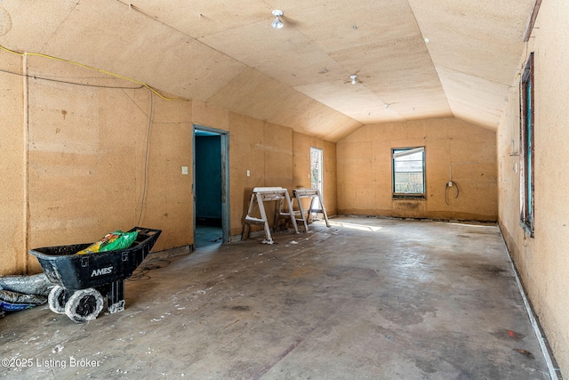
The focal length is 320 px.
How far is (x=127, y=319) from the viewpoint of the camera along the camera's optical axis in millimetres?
2676

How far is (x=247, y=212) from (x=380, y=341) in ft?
14.9

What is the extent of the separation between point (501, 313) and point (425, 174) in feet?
23.4

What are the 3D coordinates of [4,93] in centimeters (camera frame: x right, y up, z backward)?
(-282, 97, -324)

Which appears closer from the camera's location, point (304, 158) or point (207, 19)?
point (207, 19)

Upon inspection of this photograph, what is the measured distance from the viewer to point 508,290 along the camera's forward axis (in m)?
3.26

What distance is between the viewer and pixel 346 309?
9.31 ft

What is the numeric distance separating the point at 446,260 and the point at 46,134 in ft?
17.2

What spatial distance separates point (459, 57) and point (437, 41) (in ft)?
1.46

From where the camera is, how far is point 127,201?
14.3ft

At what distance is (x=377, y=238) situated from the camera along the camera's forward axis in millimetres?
6414

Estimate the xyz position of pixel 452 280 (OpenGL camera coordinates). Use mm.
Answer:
(1881, -1012, -3598)

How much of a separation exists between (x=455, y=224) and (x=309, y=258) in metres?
5.33

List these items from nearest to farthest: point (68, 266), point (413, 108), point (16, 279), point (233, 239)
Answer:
point (68, 266), point (16, 279), point (233, 239), point (413, 108)

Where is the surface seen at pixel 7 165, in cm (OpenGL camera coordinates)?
(-280, 24, -326)

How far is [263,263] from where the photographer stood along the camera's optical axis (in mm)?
4445

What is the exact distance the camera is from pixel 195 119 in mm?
5367

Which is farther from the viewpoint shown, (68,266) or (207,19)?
(207,19)

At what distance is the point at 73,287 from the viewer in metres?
2.48

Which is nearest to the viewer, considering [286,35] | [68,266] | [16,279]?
[68,266]

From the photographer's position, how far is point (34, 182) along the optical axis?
3.46 metres

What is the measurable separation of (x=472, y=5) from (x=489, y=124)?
5794 millimetres

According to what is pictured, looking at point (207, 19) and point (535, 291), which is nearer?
point (535, 291)
